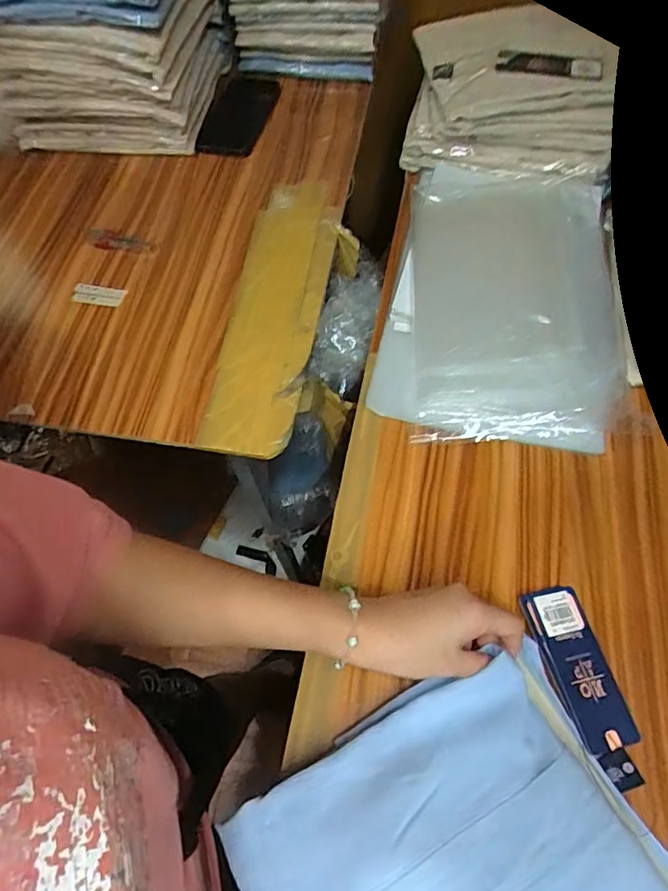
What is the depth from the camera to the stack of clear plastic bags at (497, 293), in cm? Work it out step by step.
Edges: (491, 174), (491, 441)
True size across the view ≈ 28.8 cm
Apparent size = 441 - 174 = 267 px
Focal length ≈ 540 px
Distance from the camera = focal length * true size / apparent size = 540 * 28.8 / 267 = 58.2 cm
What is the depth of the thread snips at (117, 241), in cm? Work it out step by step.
Edges: (86, 237), (157, 248)
True size across the view ≈ 9.0 cm
Apparent size = sqrt((157 - 86)^2 + (248 - 237)^2) = 72 px
Distance from the camera = focal length * true size / apparent size = 540 * 9.0 / 72 = 67.5 cm
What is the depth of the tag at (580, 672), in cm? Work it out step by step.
Edges: (538, 591), (610, 748)
True size across the view ≈ 13.6 cm
Apparent size = sqrt((610 - 538)^2 + (748 - 591)^2) = 173 px
Distance from the camera = focal length * true size / apparent size = 540 * 13.6 / 173 = 42.5 cm
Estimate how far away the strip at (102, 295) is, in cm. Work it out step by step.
Edges: (72, 292), (124, 300)
True size across the view ≈ 6.1 cm
Apparent size = sqrt((124 - 72)^2 + (300 - 292)^2) = 53 px
Distance from the camera = focal length * true size / apparent size = 540 * 6.1 / 53 = 62.2 cm
